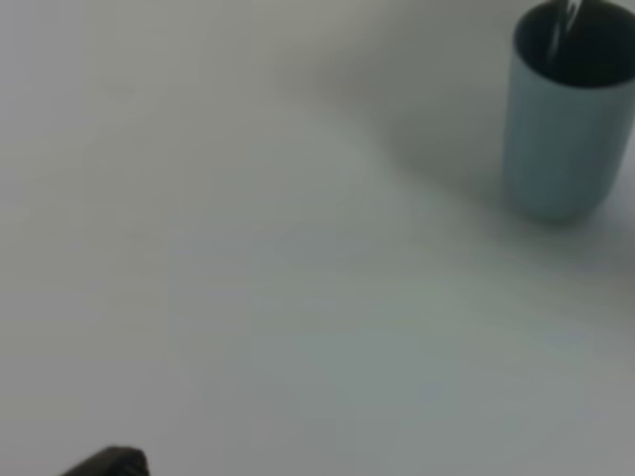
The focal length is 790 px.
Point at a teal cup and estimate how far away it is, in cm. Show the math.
Location: (578, 111)
Edges: (508, 90), (631, 129)
Size in the image = √((631 - 508)² + (129 - 90)²) = 129 px
Actual size ≈ 6.2 cm
Distance = focal length × actual size / size in the image = 790 × 6.2 / 129 = 38.0 cm
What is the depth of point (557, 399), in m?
0.355
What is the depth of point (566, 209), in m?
0.417
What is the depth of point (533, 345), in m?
0.374
